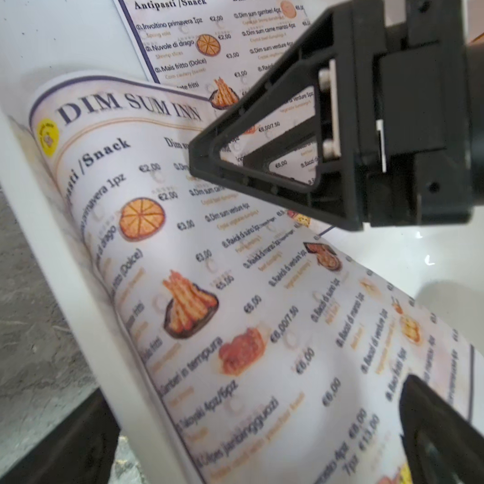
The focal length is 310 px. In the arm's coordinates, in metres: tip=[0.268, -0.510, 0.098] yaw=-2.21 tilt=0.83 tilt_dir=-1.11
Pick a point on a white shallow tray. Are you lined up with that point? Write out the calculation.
White shallow tray: pixel (14, 3)
Spot straight below the gripper: (196, 353)
Offset right in the picture ≈ -0.100 m
Offset up in the picture ≈ 0.158 m
Picture right, in the arm's axes = (cos(yaw), sin(yaw)) = (cos(-2.21), sin(-2.21)) = (-0.597, -0.803)
Picture up, in the arm's axes = (-sin(yaw), cos(yaw)) = (0.803, -0.597)
Move = offset right × picture right + offset up × picture up = -0.100 × (-0.597, -0.803) + 0.158 × (0.803, -0.597) = (0.187, -0.014) m
Target = tip + move = (0.268, -0.510) + (0.187, -0.014) = (0.455, -0.524) m
Length of the move = √(0.187² + (-0.014)²) = 0.188 m
Lined up (within 0.02 m)? 0.188 ≥ 0.02, so no
